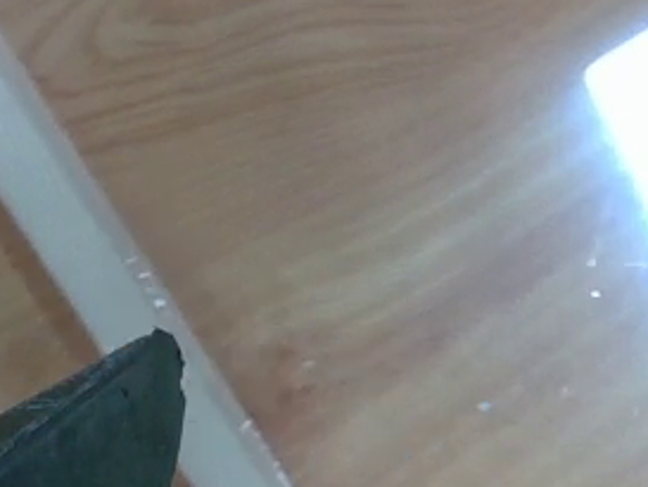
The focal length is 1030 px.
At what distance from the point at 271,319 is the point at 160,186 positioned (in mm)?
45

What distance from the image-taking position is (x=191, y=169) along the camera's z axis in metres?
0.276

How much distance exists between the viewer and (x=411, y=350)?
0.284 m

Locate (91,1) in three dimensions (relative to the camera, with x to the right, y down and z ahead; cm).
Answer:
(-5.8, -6.2, 27.4)

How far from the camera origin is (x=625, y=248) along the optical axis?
0.297 metres

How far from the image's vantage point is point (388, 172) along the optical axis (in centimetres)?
28.5

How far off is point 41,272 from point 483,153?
0.398 ft

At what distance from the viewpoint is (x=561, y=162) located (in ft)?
0.968

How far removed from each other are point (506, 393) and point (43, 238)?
0.425 feet

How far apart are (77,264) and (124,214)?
0.017 metres

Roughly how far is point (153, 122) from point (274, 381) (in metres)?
0.074

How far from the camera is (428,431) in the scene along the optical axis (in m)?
0.283

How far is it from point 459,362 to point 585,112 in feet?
0.272

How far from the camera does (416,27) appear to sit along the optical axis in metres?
0.289

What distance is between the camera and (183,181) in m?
0.275

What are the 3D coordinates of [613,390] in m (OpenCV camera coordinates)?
(0.086, 0.044, 0.294)

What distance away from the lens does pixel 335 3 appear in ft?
0.936

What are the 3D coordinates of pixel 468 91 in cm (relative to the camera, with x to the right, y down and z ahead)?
(4.2, -4.3, 29.1)
